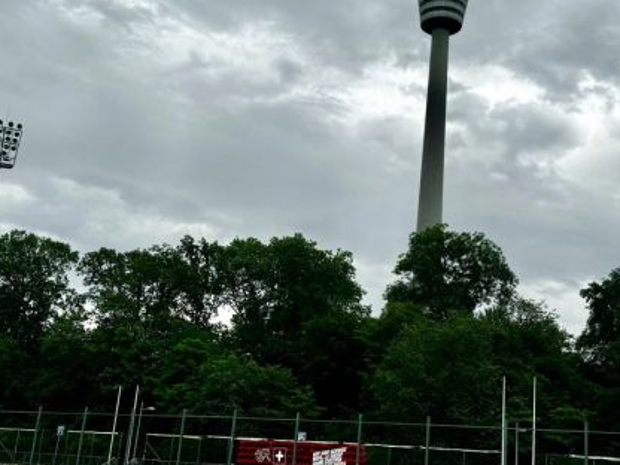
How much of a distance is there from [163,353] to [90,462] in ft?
48.4

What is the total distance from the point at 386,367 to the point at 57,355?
102 feet

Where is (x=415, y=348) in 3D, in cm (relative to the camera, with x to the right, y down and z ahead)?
(699, 770, 5992)

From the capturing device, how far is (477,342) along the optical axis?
5937 cm

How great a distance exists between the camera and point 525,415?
57557 mm

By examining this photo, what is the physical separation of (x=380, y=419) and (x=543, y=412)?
10.9 metres

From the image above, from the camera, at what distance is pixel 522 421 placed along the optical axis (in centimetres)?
5679

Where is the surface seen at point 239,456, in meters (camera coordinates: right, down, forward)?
(-4.03, 12.90, 52.25)

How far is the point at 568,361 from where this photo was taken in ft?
227

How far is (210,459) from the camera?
56.7 meters

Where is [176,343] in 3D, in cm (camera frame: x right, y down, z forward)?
(-1090, 916, 7484)

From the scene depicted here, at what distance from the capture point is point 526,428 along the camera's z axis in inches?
1886

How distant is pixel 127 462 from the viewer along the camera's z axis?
53383 millimetres

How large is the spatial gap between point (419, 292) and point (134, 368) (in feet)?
82.1

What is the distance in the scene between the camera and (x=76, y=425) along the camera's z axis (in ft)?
252

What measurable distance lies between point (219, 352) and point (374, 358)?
1256 centimetres

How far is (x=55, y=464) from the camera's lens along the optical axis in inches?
2315
